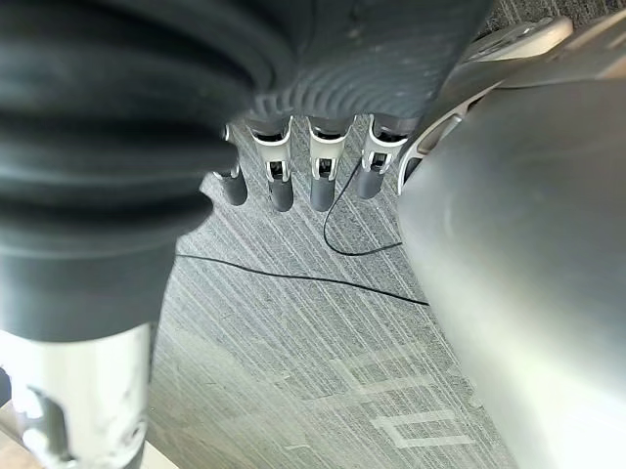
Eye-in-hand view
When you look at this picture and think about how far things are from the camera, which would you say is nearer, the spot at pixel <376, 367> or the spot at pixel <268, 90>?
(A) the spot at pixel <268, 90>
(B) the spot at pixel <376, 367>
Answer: A
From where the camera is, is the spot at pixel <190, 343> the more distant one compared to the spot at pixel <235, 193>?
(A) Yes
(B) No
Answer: A
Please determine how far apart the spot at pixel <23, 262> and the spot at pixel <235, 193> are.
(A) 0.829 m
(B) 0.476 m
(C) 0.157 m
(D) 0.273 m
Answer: C
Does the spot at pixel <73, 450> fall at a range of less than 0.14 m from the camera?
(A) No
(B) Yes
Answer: B
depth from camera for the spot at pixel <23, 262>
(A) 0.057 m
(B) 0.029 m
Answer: A
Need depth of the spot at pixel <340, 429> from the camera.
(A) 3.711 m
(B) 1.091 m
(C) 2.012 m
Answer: B
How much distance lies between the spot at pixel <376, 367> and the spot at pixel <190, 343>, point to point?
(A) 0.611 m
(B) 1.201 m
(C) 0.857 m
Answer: A
